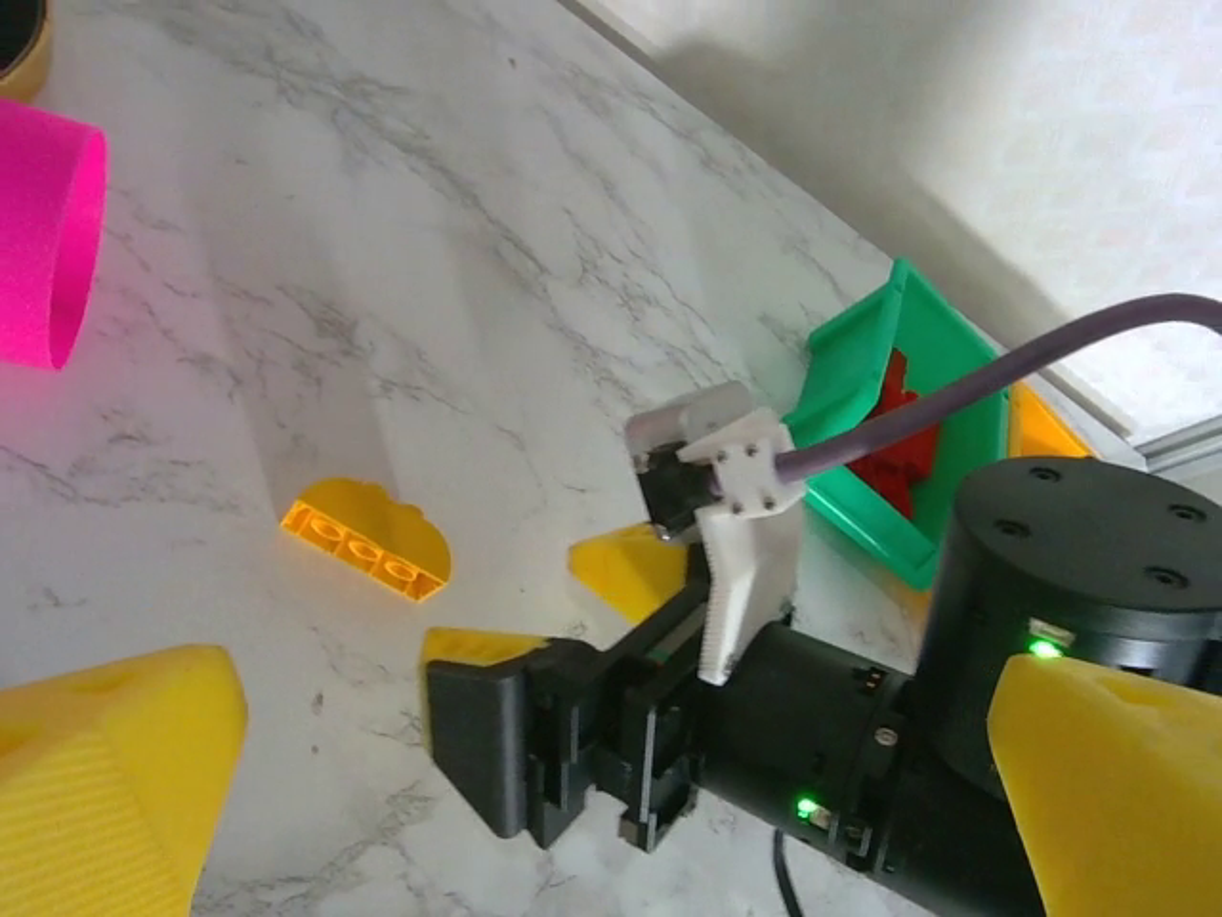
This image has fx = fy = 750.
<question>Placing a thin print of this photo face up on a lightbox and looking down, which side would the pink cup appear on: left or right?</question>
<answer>left</answer>
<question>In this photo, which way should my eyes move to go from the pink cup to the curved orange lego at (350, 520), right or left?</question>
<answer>right</answer>
